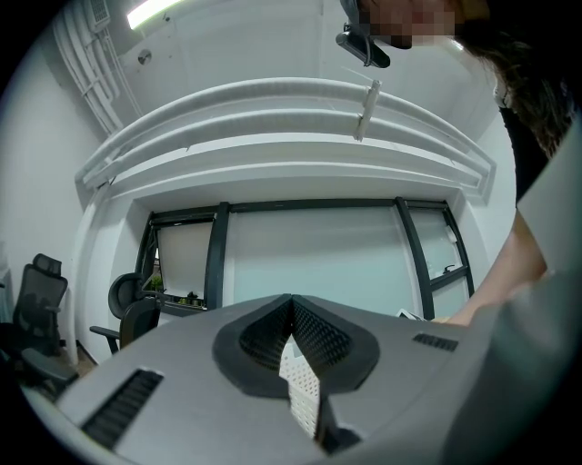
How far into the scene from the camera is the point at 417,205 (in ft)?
3.785

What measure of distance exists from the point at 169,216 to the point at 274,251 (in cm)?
111.5

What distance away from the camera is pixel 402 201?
114.4 cm

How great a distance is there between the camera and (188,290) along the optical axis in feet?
3.642

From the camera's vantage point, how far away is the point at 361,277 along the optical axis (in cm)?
99.1

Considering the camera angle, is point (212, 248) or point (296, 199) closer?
point (212, 248)

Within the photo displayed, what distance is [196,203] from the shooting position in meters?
1.090

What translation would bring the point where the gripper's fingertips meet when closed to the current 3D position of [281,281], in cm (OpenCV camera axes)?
(-8.3, 32.4, 87.5)

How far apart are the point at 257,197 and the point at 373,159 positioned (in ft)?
3.440

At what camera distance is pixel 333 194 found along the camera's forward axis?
1.125 meters

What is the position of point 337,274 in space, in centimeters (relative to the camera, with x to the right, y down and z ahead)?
(35.8, 34.2, 100.3)

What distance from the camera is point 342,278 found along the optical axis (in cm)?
99.3

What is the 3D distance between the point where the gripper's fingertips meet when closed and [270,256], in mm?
973

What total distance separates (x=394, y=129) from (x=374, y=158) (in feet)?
0.995

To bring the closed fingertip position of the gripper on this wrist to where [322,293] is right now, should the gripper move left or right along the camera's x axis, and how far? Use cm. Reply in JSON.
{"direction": "right", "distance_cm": 22.1}

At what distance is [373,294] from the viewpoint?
93.5 centimetres

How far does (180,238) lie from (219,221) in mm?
542

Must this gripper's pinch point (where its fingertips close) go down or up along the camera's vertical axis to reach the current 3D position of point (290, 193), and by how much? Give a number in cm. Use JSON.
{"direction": "up", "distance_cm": 35.2}

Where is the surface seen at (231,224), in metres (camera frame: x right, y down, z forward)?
(-0.524, -0.051, 1.140)

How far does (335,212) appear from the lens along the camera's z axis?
47.57 inches

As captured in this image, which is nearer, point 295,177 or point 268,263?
point 295,177

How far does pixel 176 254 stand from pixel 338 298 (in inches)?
60.50

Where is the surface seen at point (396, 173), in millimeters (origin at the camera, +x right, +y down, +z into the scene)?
(914, -493, 968)

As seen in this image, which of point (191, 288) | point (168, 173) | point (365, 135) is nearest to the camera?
point (365, 135)

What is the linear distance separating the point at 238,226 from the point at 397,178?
4.667 ft

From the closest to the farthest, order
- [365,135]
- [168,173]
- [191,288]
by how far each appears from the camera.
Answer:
1. [365,135]
2. [168,173]
3. [191,288]

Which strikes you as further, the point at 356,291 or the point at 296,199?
the point at 296,199
